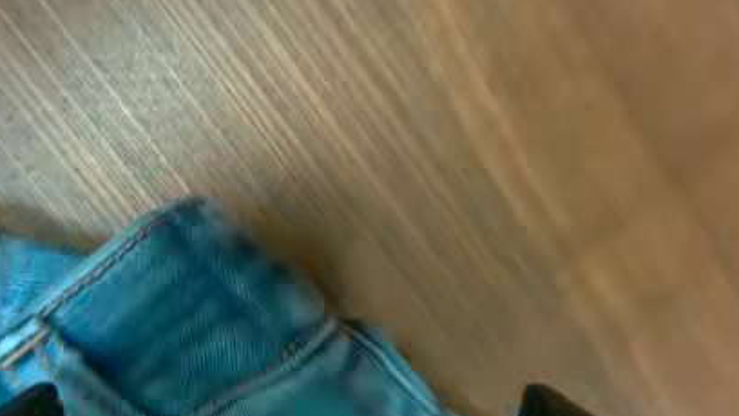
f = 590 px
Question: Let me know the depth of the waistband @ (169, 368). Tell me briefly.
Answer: 15.1 centimeters.

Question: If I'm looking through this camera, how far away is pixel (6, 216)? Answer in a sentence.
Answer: It's 14.1 centimeters away.

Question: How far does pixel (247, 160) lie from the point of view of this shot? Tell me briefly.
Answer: Depth: 15.8 centimeters.

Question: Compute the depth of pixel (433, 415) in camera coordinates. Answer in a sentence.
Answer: It's roughly 17.5 centimeters from the lens.

